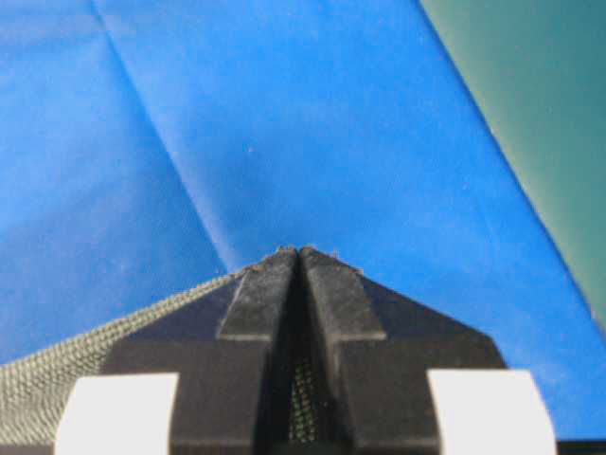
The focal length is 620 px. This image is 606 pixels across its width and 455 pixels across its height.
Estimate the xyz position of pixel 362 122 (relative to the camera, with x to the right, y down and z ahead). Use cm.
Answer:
(3.1, -5.5, 30.0)

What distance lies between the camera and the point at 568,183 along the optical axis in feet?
0.92

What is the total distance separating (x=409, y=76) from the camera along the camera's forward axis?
30.7cm

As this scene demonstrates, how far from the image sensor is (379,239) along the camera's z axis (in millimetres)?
282

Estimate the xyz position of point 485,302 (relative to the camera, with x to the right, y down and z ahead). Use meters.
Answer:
(0.083, 0.030, 0.276)

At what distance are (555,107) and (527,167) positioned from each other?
31mm

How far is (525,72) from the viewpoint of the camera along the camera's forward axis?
0.925 feet

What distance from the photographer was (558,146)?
28.1 centimetres

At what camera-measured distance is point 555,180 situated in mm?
286

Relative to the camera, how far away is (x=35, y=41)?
29.1cm

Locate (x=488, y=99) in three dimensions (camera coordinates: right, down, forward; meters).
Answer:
(0.093, -0.067, 0.302)

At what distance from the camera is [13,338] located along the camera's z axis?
254 mm

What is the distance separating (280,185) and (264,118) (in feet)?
0.12

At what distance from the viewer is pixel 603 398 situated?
0.869 ft
